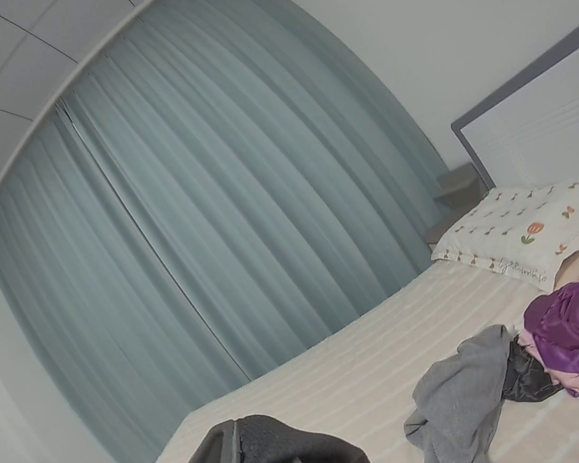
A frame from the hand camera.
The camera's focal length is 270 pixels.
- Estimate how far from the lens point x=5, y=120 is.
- 1.36 m
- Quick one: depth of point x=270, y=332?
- 1.53 m
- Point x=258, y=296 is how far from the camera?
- 1.54 m
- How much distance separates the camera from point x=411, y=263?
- 1.52 m
